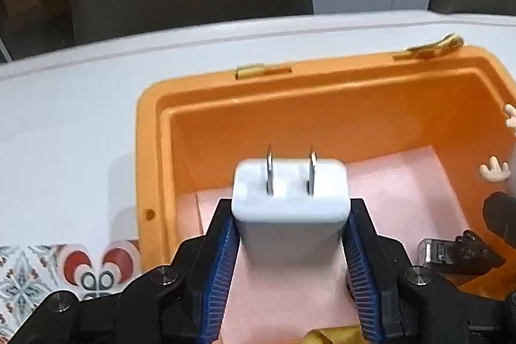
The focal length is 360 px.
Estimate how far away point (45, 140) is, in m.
0.36
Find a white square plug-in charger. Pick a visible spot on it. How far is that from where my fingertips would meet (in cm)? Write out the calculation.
Where the fingertips would meet: at (289, 212), depth ~ 13.1 cm
White square plug-in charger: at (290, 195), depth ~ 10.4 cm
Forward = object depth - fingertip depth = 10.4 - 13.1 = -2.7 cm
Right of the fingertips ~ 0.0 cm
Down from the fingertips ~ -1.2 cm
Distance = sqrt(forward**2 + right**2 + down**2) = sqrt((-2.7)**2 + 0.0**2 + (-1.2)**2) = 3.0 cm
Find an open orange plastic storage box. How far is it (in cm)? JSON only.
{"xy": [155, 125], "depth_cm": 21.7}
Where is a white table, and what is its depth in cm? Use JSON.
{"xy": [32, 142], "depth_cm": 36.0}
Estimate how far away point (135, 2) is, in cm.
49.2
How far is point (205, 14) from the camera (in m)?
0.54
